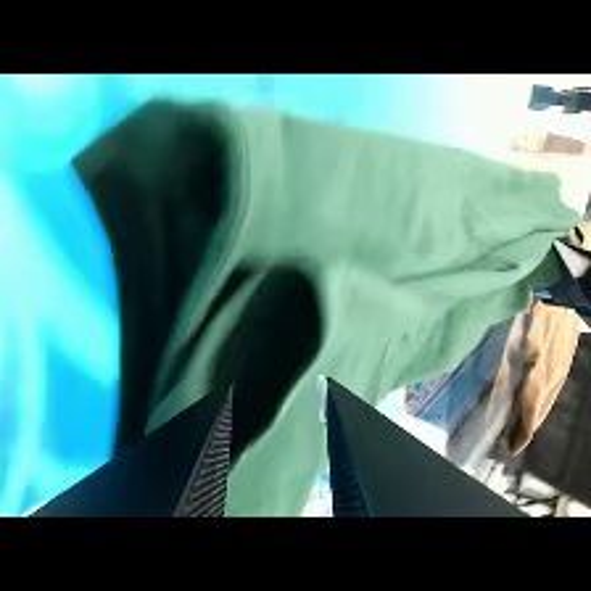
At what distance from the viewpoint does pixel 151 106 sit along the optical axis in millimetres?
204

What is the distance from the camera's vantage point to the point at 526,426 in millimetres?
973

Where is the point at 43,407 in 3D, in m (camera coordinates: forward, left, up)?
(0.199, 0.073, -0.032)

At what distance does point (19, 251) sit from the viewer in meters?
0.179

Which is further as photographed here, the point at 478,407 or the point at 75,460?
the point at 478,407

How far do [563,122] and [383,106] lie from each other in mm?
478

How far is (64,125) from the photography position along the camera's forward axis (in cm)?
17.9

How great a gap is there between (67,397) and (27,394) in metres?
0.015

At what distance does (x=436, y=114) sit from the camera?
41.4cm

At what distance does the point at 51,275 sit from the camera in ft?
0.621

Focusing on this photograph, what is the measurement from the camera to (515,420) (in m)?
0.979

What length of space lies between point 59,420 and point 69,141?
0.088 m

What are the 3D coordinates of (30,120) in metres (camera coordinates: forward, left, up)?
(0.171, 0.066, 0.050)

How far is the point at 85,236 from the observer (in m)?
0.196

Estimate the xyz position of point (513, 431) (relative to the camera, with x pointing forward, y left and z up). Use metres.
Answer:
(0.985, -0.370, -0.196)

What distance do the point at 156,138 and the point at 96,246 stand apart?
0.041 meters

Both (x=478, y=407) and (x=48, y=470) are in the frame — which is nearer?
(x=48, y=470)

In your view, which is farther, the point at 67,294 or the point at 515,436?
the point at 515,436

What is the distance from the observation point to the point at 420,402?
564mm

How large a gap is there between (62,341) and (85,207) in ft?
0.140

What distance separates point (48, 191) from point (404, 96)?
250 mm
